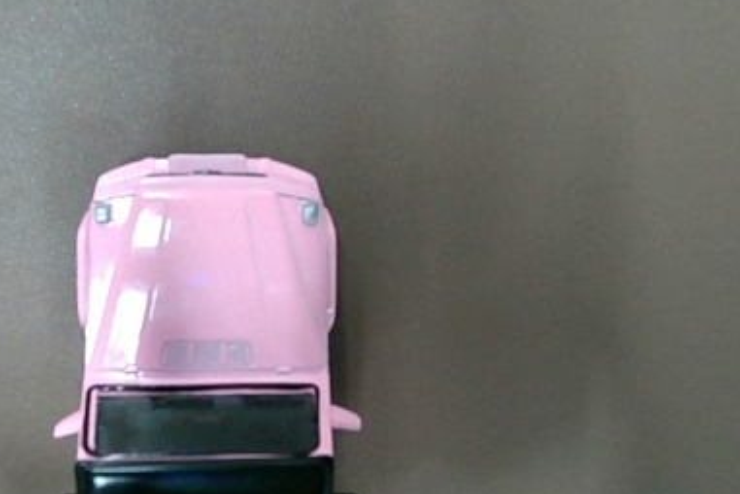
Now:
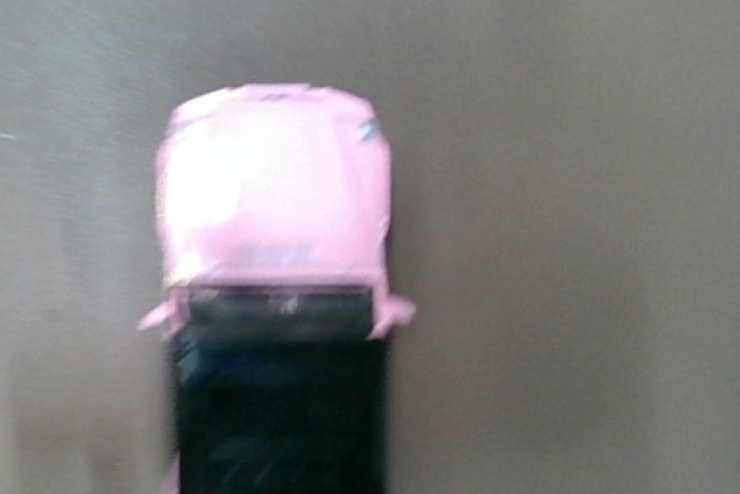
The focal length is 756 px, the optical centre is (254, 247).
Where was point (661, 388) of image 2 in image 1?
out of view
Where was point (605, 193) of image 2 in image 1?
out of view
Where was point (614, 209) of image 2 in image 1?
out of view
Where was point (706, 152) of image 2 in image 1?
out of view
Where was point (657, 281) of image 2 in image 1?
out of view
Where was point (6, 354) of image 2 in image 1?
out of view
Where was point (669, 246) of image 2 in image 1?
out of view
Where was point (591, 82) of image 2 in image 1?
out of view
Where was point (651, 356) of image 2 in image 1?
out of view
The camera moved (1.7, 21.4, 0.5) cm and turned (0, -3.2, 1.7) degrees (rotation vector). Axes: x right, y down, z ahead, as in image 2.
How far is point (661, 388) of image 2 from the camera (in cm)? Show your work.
In image 1: out of view, so can't triangulate
Estimated depth ≈ 18.4 cm
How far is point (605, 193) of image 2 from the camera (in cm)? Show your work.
In image 1: out of view, so can't triangulate
Estimated depth ≈ 18.0 cm
